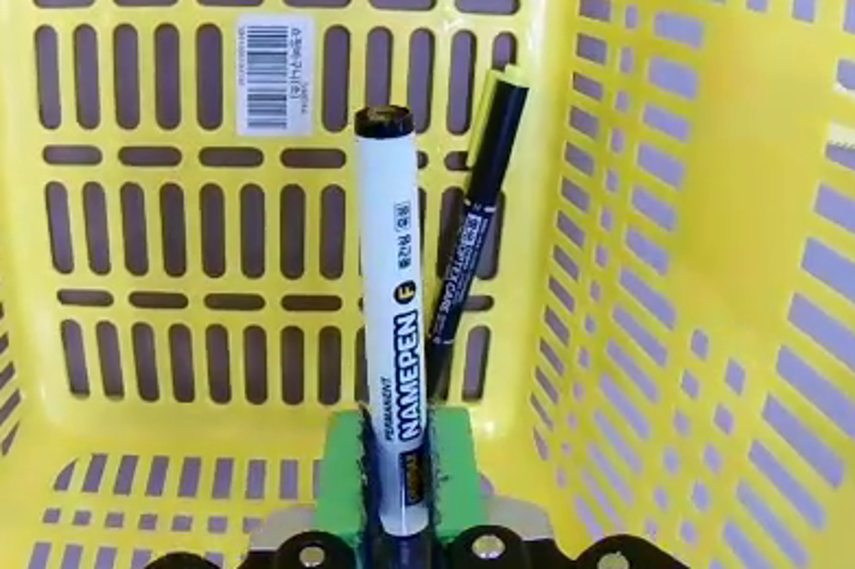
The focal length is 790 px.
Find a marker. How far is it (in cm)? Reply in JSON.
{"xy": [504, 95], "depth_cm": 25.6}
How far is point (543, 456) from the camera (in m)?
0.290
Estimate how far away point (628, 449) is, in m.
0.225
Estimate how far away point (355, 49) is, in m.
0.253
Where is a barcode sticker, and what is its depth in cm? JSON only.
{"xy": [272, 44], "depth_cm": 25.0}
